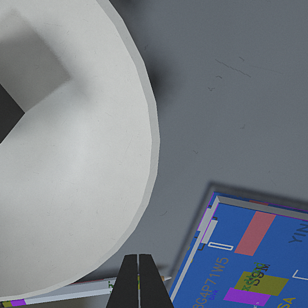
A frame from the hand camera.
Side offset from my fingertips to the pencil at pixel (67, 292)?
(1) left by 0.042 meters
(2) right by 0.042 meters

1

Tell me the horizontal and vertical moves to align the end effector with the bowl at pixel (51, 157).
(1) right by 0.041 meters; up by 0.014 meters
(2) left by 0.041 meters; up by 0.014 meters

2

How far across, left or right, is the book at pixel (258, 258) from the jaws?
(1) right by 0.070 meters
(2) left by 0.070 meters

1

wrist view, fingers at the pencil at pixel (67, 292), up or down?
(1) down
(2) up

1

